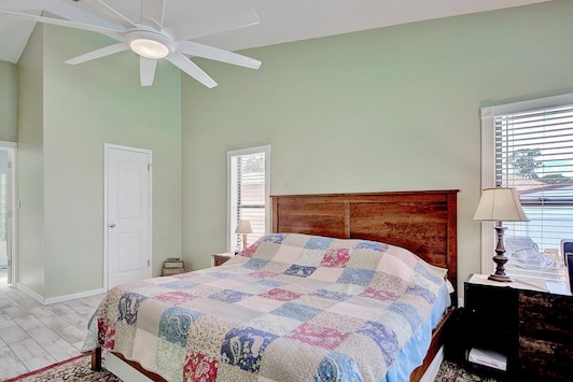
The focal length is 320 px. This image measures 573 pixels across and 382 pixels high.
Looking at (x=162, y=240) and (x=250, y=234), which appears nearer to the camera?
(x=250, y=234)

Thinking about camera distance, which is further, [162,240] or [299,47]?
[162,240]

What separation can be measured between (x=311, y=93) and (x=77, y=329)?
3554mm

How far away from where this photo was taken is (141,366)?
181cm

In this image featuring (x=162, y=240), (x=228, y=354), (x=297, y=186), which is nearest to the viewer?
(x=228, y=354)

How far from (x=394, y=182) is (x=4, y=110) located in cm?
543

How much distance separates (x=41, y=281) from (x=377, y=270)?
3.98 meters

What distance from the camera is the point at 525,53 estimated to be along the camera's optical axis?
270cm

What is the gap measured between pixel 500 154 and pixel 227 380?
274 centimetres

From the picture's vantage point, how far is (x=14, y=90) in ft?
15.0

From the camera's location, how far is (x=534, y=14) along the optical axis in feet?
8.78

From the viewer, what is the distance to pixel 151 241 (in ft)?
15.7

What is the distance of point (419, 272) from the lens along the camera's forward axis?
248 centimetres

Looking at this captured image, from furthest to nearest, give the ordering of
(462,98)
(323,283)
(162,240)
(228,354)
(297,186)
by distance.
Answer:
(162,240) → (297,186) → (462,98) → (323,283) → (228,354)

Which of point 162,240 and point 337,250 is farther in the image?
point 162,240

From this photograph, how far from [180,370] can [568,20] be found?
3.61 m

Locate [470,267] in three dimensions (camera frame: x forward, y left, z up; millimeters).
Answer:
(2841, -1618, -682)

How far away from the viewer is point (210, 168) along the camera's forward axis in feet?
15.6

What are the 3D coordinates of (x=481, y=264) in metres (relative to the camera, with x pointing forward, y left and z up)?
(2.78, -1.68, -0.64)

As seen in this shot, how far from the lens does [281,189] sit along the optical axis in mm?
3944

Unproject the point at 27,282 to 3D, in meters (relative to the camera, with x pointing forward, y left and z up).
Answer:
(4.13, 3.59, -1.27)

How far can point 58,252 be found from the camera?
12.5 ft

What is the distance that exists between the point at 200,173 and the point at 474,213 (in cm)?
366
